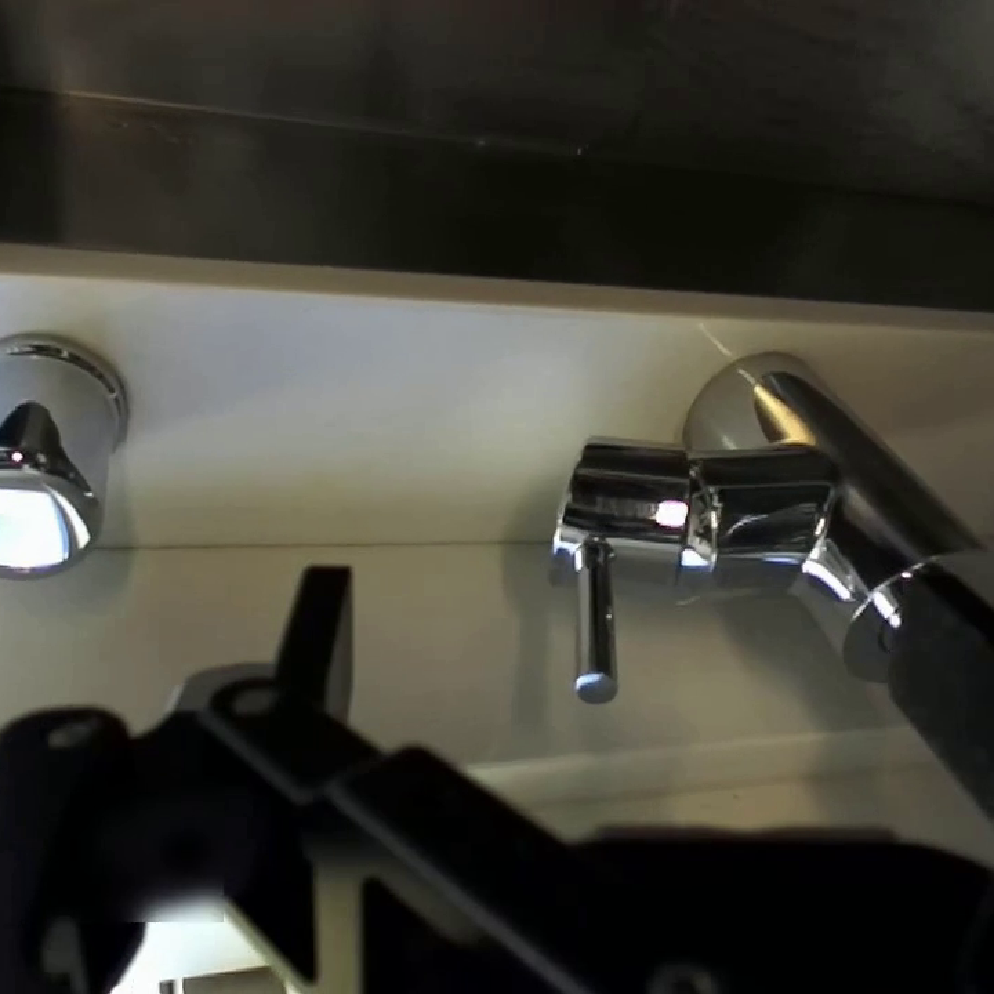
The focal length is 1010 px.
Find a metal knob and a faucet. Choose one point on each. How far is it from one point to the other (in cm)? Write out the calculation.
Metal knob: pixel (40, 430), depth ~ 25.8 cm
Faucet: pixel (764, 508), depth ~ 29.8 cm
Gap in the image plane ~ 19.8 cm
Depth gap = 29.8 - 25.8 = 4.0 cm
Straight-line distance = sqrt(gap in the image plane**2 + depth gap**2) = sqrt(19.8**2 + 4.0**2) = 20.2 cm
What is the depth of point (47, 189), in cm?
34.2
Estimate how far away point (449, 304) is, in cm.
31.4
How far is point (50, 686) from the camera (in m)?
0.291
